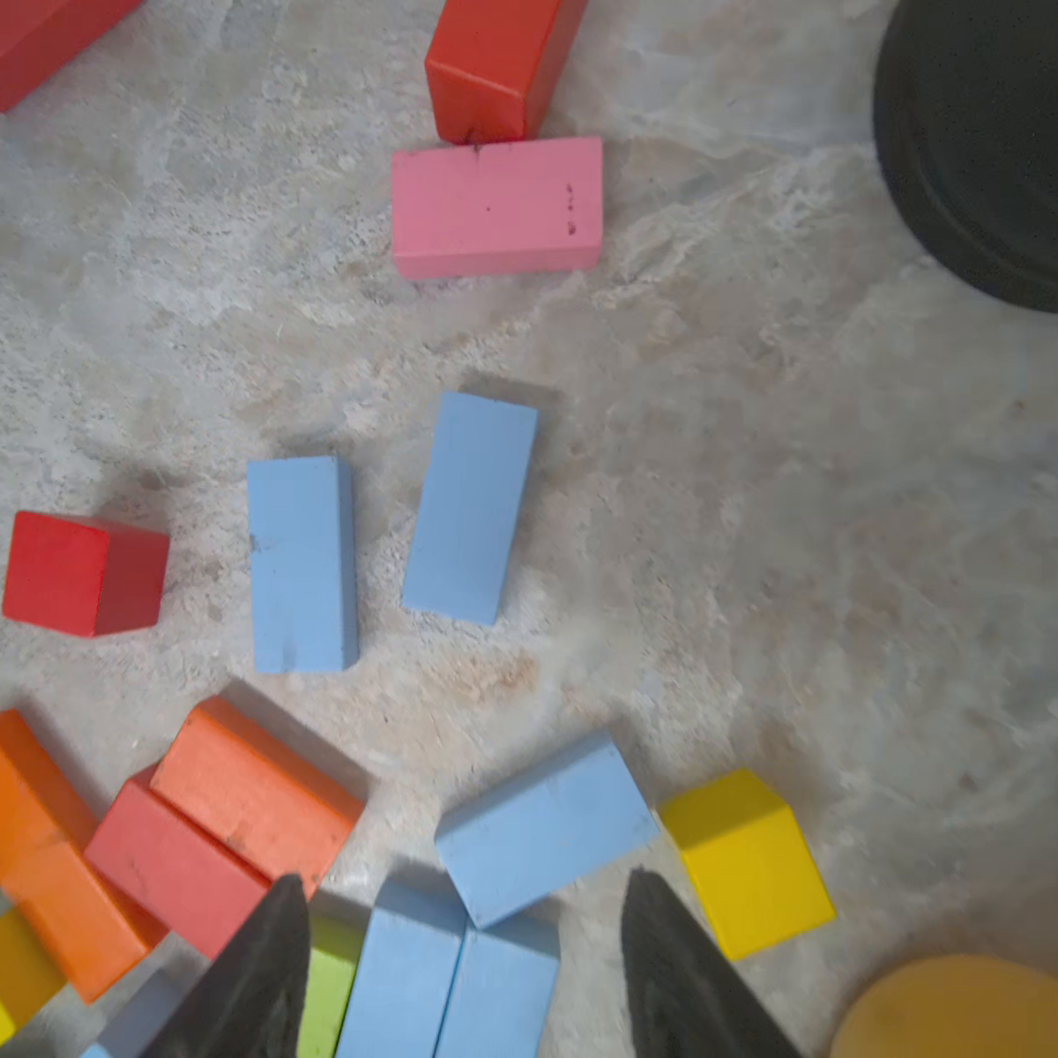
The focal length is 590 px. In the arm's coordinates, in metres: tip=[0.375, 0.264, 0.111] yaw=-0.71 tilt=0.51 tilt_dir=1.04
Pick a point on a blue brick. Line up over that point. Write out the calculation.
Blue brick: at (547, 825)
Going straight down, the gripper lands at: (500, 738)
Error right in the picture ≈ 0.014 m
Error up in the picture ≈ -0.020 m
Picture right, in the arm's axes = (cos(yaw), sin(yaw)) = (cos(-0.71), sin(-0.71)) = (0.758, -0.652)
Picture up, in the arm's axes = (-sin(yaw), cos(yaw)) = (0.652, 0.758)
Move = error right × picture right + error up × picture up = 0.014 × (0.758, -0.652) + (-0.020) × (0.652, 0.758) = (-0.002, -0.024) m
Goal = tip + move = (0.375, 0.264) + (-0.002, -0.024) = (0.373, 0.240) m
Length of the move = √((-0.002)² + (-0.024)²) = 0.024 m
Lined up to begin with (within 0.02 m)? 0.024 ≥ 0.02, so no
